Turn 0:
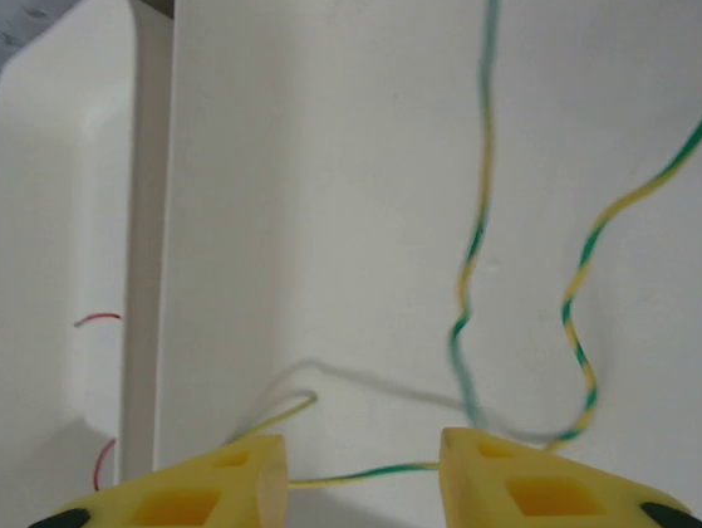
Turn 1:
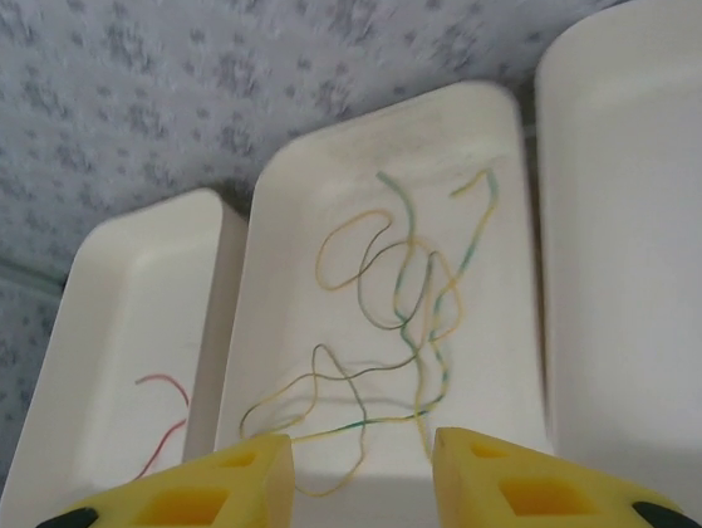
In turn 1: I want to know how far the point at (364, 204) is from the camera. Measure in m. 0.504
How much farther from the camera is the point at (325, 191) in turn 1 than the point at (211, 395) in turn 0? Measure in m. 0.290
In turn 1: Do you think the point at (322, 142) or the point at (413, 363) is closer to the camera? point at (413, 363)
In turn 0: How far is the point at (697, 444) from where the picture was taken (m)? 0.154
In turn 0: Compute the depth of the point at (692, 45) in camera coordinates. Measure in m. 0.159
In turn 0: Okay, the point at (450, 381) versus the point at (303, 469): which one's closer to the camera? point at (450, 381)
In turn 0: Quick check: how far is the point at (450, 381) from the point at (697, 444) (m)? 0.090
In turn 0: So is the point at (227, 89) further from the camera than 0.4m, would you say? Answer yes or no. no
